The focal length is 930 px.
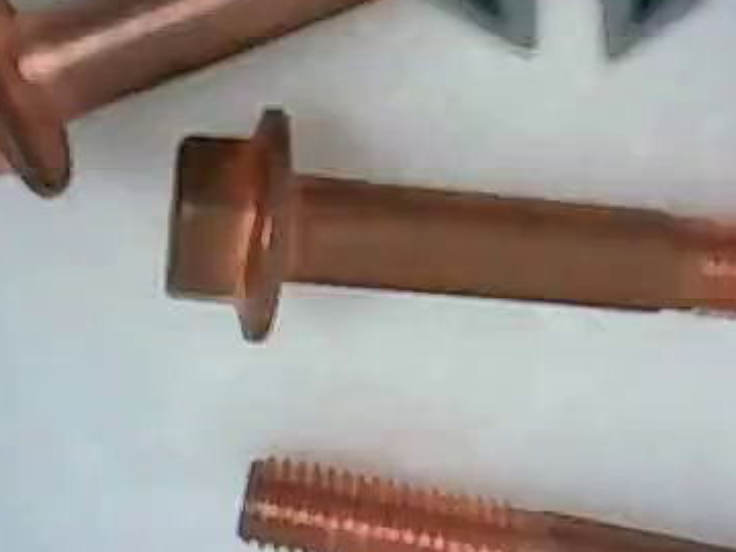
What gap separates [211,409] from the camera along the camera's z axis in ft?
0.567

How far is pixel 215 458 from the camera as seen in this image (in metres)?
0.170

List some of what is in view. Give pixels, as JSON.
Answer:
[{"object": "bolt", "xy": [140, 11]}]

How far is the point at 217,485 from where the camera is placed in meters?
0.168

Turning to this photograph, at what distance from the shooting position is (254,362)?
0.177 metres

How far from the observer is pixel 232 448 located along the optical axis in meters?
0.171

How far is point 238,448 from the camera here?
6.73 inches
